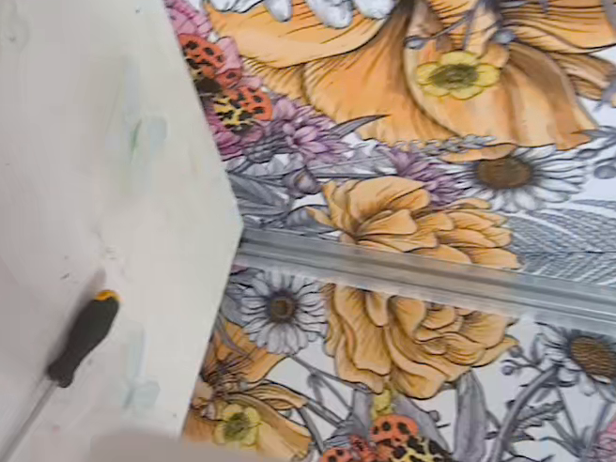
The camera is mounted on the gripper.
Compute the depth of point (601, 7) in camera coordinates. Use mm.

536 millimetres.

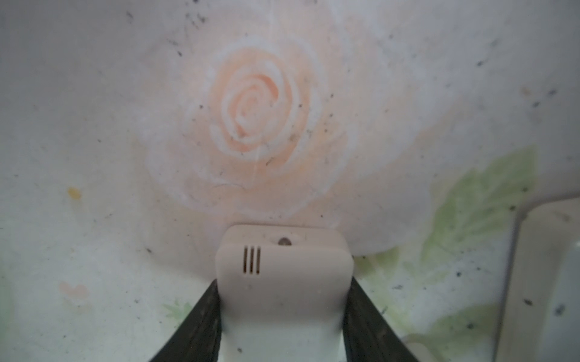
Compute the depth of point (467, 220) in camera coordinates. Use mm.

81 millimetres.

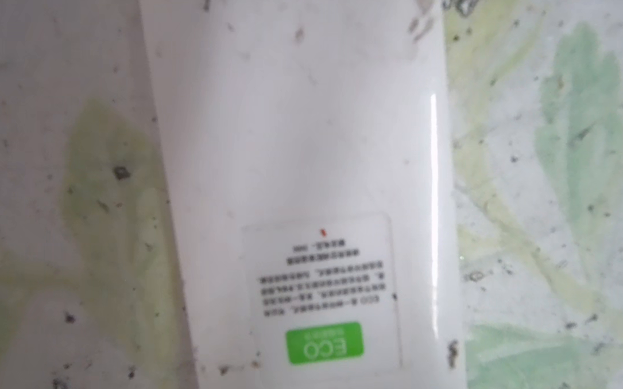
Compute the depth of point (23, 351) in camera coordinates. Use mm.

95 millimetres.

